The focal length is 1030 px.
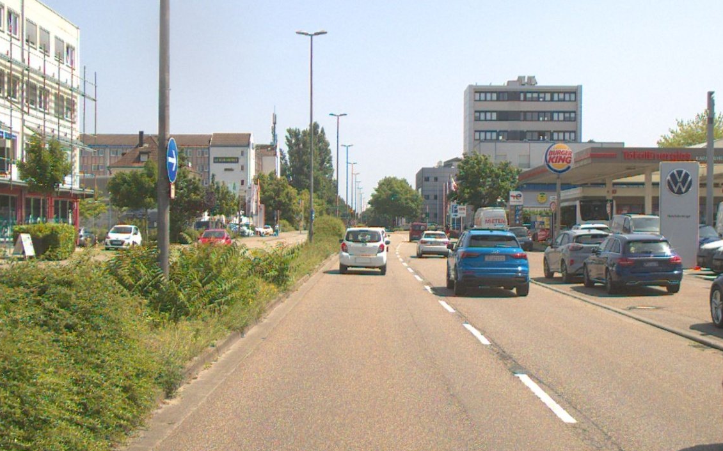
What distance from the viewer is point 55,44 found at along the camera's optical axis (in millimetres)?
65302

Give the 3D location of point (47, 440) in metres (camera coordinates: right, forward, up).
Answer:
(-1.61, 5.30, -1.05)

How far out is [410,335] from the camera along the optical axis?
15669mm

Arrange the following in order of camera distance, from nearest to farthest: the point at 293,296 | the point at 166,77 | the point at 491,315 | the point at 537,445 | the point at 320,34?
the point at 537,445 → the point at 166,77 → the point at 491,315 → the point at 293,296 → the point at 320,34

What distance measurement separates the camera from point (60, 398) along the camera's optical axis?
556cm

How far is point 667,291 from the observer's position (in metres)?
26.4

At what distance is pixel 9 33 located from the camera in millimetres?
57936

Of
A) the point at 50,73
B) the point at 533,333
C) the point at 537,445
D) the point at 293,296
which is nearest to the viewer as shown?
the point at 537,445

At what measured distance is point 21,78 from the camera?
59041 millimetres

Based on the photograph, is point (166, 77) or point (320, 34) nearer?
point (166, 77)

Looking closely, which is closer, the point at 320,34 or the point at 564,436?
the point at 564,436

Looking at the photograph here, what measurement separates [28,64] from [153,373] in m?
56.1

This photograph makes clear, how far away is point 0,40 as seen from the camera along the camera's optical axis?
5569 centimetres

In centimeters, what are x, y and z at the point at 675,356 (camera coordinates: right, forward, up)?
(426, 1398, -169)

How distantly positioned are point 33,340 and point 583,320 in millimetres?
15086

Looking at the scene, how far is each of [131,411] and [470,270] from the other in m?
17.8

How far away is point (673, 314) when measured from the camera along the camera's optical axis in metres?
20.0

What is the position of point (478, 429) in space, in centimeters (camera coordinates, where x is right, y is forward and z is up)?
(96, 846, -160)

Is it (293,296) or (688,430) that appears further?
(293,296)

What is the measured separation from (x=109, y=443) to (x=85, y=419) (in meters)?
0.60

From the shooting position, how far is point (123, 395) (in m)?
7.34

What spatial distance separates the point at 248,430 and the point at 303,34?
139 feet

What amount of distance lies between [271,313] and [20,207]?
44.2 m
